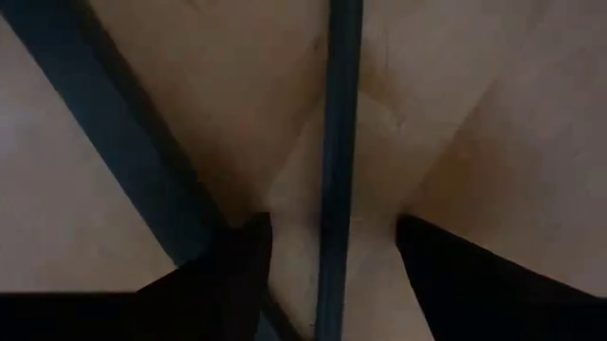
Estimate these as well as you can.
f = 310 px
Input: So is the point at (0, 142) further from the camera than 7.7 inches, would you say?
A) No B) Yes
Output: A
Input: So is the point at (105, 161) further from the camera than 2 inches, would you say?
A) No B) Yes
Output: B
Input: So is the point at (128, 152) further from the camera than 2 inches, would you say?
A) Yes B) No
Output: A
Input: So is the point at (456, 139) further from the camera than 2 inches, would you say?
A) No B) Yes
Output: B
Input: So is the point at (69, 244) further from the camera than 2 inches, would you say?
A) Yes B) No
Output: A
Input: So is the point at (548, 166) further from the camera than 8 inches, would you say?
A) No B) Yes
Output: A
